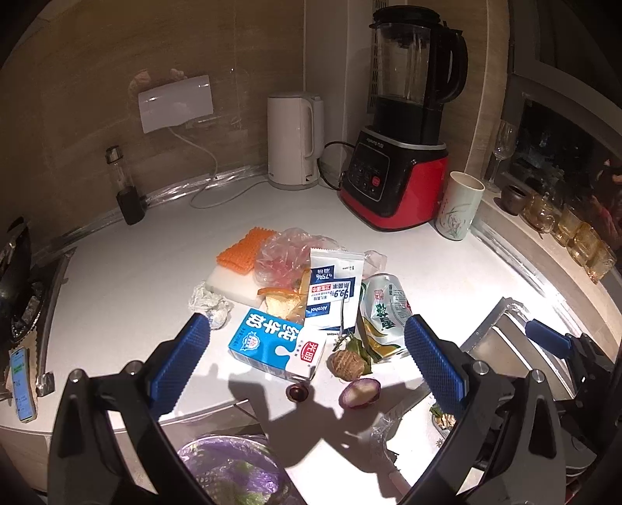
(1) Give a pixel on an alcohol wipe packet, and its distance along the optical axis in m.
Solution: (334, 291), 0.311m
(2) Point to a crumpled white tissue, then give the depth in m.
Solution: (210, 303), 0.293m
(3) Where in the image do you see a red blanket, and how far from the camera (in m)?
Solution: No red blanket in view
